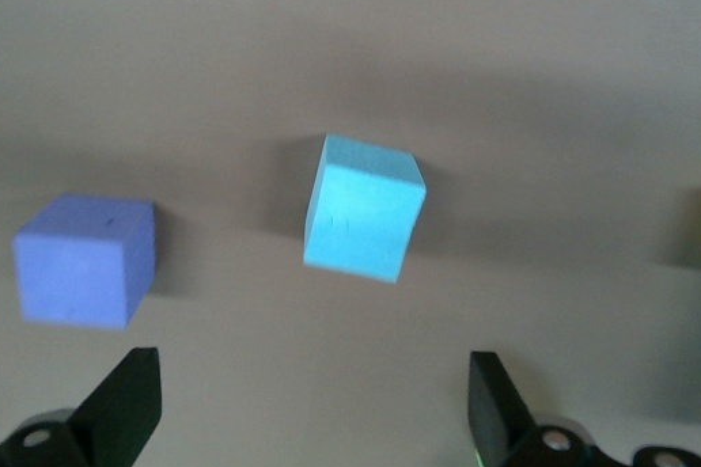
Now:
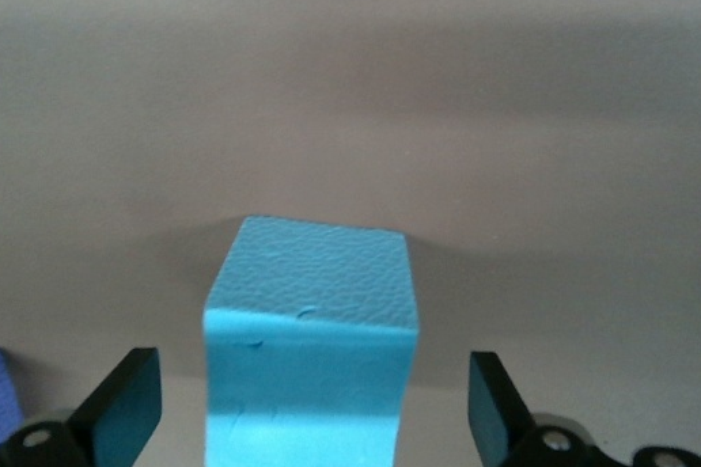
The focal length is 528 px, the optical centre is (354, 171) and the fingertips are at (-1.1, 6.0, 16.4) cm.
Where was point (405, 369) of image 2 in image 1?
[415, 212]
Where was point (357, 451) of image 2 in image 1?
[385, 252]
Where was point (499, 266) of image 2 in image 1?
[463, 180]
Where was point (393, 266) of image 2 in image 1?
[410, 164]
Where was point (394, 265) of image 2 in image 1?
[410, 164]
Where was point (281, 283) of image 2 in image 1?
[356, 160]
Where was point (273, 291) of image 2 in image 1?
[354, 162]
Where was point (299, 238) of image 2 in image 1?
[359, 146]
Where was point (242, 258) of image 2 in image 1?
[333, 148]
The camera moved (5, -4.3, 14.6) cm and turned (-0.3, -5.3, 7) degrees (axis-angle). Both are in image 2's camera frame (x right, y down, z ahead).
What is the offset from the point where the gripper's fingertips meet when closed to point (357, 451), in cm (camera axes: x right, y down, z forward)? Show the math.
Match in image 1: (385, 252)
Lens distortion: small
Corrected for the turn = (385, 252) rotated by (0.3, 5.3, -7) degrees = (444, 243)
Disparity in y = 243 - 451 = -208 px
Pixels from centre = 243 - 171 = 72 px
Depth = (focal length · move down - pixels from centre · move ahead) / disparity = (528 · (-4.3) - 72 · 14.6) / (-208) = (-2270.4 - 1051.2) / (-208) = -3321.6 / (-208) = 16.0 cm
Right of the camera = (x - centre x) · depth / focal length = (357 - 354) · 16.0 / 528 = 0.1 cm
Down from the camera = (y - centre y) · depth / focal length = (451 - 171) · 16.0 / 528 = 8.5 cm
From the fingertips = (right, down, depth) - fingertips = (0.1, 8.5, 16.0) - (-1.1, 6.0, 16.4) = (1.2, 2.5, -0.4) cm
If I closed now, would that point be between the fingertips? no
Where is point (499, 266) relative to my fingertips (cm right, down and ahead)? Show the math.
Match in image 1: (463, 180)
Lens distortion: small
Corrected for the turn = (463, 180) rotated by (0.3, 5.3, -7) degrees = (515, 161)
Disparity in y = 161 - 266 = -105 px
Pixels from centre = 161 - 171 = -10 px
Depth = (focal length · move down - pixels from centre · move ahead) / disparity = (528 · (-4.3) - (-10) · 14.6) / (-105) = (-2270.4 - (-146)) / (-105) = -2124.4 / (-105) = 20.2 cm
Right of the camera = (x - centre x) · depth / focal length = (499 - 354) · 20.2 / 528 = 5.5 cm
Down from the camera = (y - centre y) · depth / focal length = (266 - 171) · 20.2 / 528 = 3.6 cm
From the fingertips = (right, down, depth) - fingertips = (5.5, 3.6, 20.2) - (-1.1, 6.0, 16.4) = (6.6, -2.4, 3.8) cm
If I closed now, would that point be between the fingertips? no
